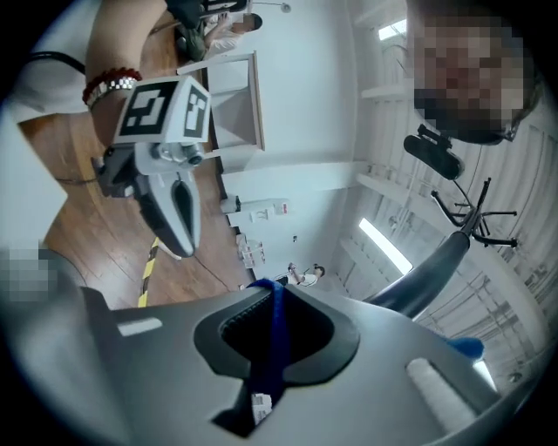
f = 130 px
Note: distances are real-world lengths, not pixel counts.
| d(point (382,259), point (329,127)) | 2.92 meters |
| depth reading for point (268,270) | 3.80 meters |
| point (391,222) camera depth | 1.64 meters |
